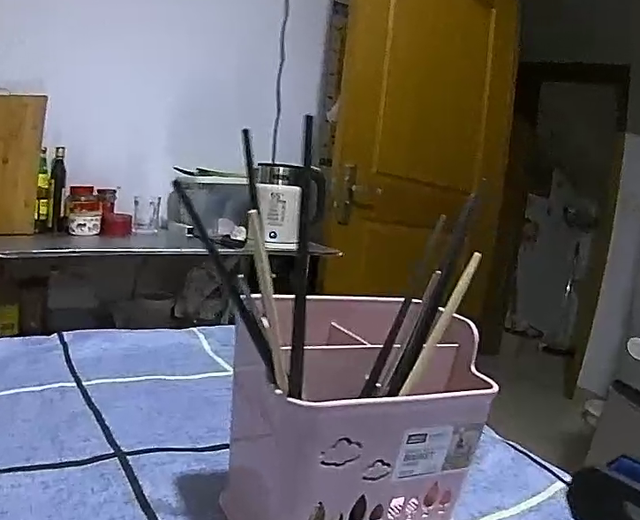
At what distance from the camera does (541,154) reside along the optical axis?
369.4 cm

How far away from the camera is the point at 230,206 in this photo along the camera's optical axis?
64.11 inches

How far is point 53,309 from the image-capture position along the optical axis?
4.845 ft

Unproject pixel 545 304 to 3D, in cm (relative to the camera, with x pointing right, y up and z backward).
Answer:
(169.7, -24.8, -386.7)

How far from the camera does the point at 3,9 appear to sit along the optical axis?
53.80 inches

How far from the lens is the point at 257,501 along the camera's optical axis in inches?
10.95

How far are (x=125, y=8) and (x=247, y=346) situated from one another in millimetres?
1667

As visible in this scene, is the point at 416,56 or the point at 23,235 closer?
the point at 23,235

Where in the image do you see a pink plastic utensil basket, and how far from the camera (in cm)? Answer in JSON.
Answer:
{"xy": [355, 458], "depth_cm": 27.0}

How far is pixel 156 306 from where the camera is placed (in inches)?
64.74

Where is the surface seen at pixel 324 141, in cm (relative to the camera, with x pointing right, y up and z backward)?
(2.3, 45.0, -202.6)

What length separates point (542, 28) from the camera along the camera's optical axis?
123.63 inches

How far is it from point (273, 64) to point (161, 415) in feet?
5.526

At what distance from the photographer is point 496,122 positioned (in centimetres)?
203.0

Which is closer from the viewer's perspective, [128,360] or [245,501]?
[245,501]

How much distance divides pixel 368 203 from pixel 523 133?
87.11 inches

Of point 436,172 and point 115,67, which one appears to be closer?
point 115,67

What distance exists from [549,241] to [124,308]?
3.204 meters
